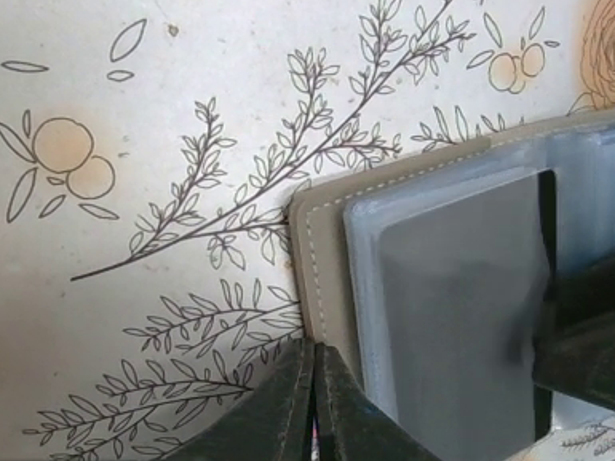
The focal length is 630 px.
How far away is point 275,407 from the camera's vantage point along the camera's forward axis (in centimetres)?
9.8

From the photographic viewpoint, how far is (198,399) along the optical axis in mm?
139

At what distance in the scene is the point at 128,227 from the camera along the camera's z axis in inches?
4.83

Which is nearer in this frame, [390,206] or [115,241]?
[115,241]

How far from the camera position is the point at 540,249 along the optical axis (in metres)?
0.172

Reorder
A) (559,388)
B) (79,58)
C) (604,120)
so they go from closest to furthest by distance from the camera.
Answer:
(79,58), (559,388), (604,120)

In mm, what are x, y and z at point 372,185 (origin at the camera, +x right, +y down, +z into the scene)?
(15, -10, 146)

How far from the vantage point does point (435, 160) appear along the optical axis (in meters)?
0.154

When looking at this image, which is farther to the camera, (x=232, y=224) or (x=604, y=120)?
(x=604, y=120)

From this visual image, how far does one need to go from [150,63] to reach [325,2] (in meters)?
0.038

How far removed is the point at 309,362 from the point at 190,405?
33 mm

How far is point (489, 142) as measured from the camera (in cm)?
16.1

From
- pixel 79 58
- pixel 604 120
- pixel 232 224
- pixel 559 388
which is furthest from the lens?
pixel 604 120

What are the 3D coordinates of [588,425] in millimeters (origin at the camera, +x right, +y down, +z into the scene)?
(98, 68, 210)

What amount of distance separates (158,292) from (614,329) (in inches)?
4.13

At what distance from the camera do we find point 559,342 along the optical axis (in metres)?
0.152

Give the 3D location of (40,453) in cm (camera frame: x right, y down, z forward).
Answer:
(-5.4, 4.6, 12.5)

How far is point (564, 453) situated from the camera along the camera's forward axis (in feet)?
0.711

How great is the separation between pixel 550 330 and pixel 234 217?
0.102m

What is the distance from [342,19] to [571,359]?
0.318 ft

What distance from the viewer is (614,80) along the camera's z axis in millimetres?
179

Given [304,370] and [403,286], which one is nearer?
[304,370]

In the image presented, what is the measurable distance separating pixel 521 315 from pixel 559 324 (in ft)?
0.042
